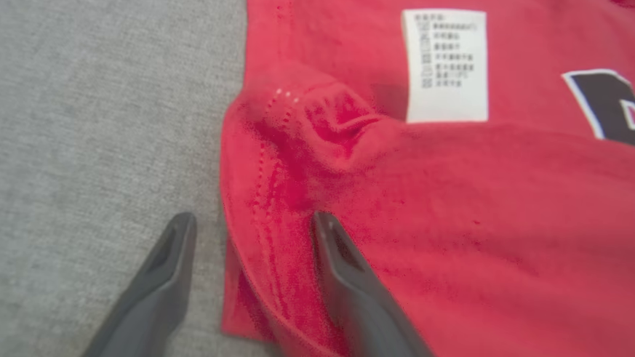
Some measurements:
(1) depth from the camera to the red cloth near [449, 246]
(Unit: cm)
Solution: Maybe 10.7 cm.
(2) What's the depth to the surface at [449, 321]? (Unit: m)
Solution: 0.100 m from the camera.
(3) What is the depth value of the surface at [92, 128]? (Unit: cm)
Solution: Depth: 9.7 cm.
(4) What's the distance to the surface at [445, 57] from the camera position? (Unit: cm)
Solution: About 10.9 cm.
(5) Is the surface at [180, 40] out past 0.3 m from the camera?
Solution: Nope.
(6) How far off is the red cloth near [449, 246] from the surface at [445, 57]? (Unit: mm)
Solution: Somewhere around 54 mm.
